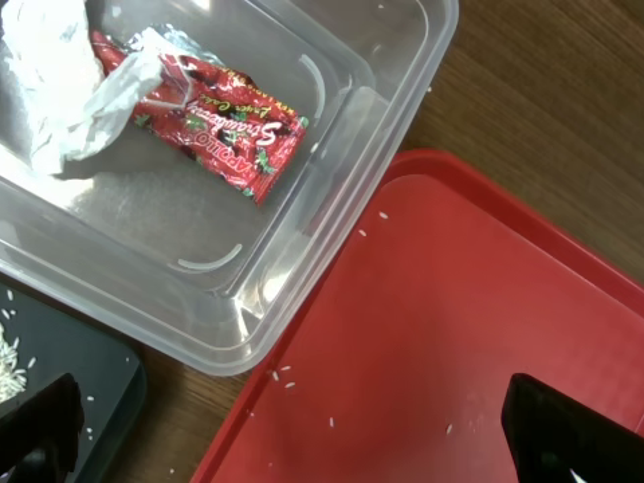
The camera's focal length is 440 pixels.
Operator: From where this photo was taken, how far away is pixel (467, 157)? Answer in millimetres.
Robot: 298 millimetres
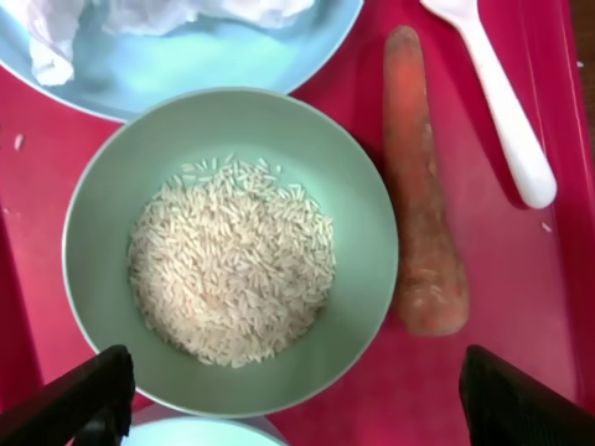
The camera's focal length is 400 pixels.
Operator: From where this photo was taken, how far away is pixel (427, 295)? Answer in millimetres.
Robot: 171 millimetres
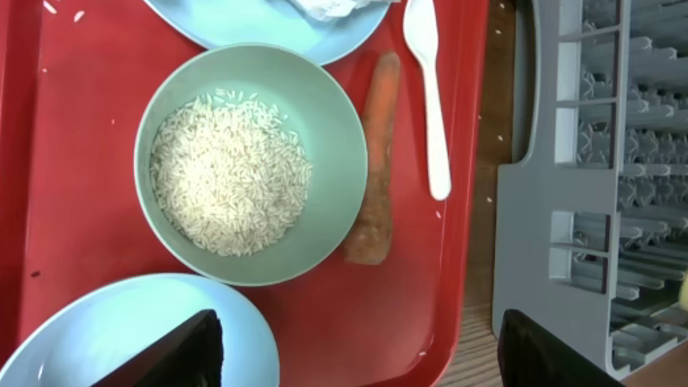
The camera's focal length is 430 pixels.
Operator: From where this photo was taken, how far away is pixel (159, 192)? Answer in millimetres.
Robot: 217 millimetres
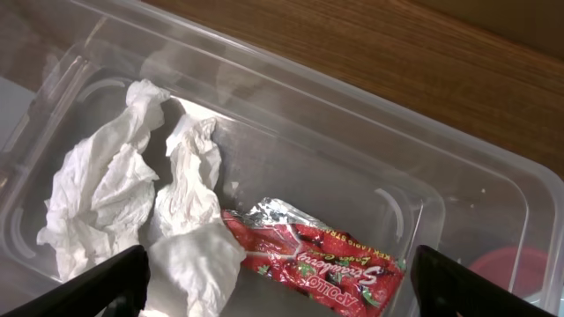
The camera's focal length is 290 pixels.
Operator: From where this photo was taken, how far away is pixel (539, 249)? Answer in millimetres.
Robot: 118 millimetres
